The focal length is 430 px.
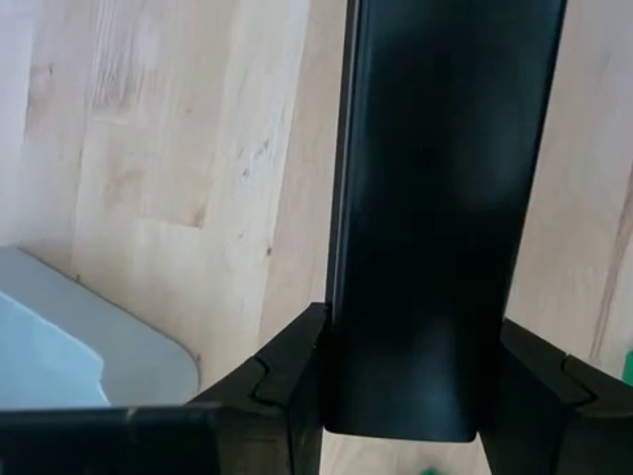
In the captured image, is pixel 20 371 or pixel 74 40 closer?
pixel 74 40

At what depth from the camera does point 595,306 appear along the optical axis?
0.703 feet

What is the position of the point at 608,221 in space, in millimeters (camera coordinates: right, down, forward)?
(153, -9, 211)

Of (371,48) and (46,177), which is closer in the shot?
(371,48)

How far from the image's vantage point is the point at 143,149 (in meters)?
0.282

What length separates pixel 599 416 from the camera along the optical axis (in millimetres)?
52

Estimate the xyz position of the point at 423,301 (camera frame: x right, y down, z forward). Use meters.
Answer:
(0.019, 0.012, 0.076)

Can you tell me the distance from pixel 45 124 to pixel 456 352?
1.047ft

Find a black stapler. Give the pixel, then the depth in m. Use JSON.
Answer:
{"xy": [435, 213], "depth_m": 0.072}

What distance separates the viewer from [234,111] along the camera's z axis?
0.264 metres

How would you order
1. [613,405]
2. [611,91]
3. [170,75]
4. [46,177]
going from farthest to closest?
1. [46,177]
2. [170,75]
3. [611,91]
4. [613,405]

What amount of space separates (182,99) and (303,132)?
8.2 centimetres

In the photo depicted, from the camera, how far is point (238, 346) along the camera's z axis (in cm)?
27.0

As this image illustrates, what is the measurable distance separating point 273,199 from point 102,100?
0.438 feet

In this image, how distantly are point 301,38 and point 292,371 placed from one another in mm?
227

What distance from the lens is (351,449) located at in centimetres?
25.4

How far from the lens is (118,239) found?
290mm

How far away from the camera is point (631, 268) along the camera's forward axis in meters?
0.209
